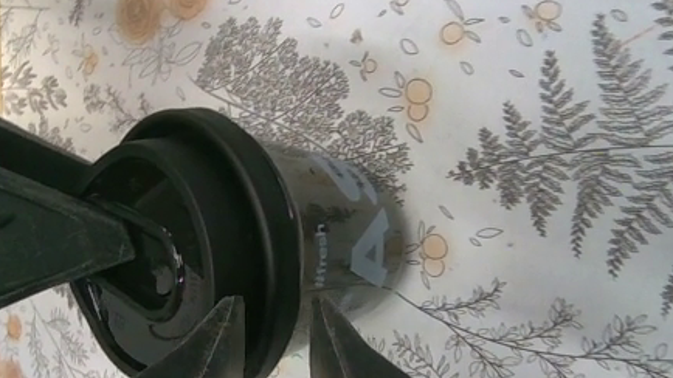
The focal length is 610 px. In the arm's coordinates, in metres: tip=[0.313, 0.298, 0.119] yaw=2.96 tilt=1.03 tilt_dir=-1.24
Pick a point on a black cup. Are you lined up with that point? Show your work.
Black cup: at (269, 225)
Where the gripper would land if it went straight down: (453, 276)
Offset right in the image ~ -0.008 m
Offset up in the image ~ 0.021 m
Image right, in the arm's axes = (cos(yaw), sin(yaw)) = (cos(2.96), sin(2.96)) = (-0.984, 0.181)
Image up, in the arm's axes = (-sin(yaw), cos(yaw)) = (-0.181, -0.984)
Move = offset right * image right + offset up * image up = -0.008 * (-0.984, 0.181) + 0.021 * (-0.181, -0.984) = (0.004, -0.022) m
Goal = tip + move = (0.313, 0.298) + (0.004, -0.022) = (0.317, 0.276) m
Length of the move = sqrt(0.004**2 + (-0.022)**2) = 0.022 m
Lined up (within 0.02 m)? 0.022 >= 0.02, so no
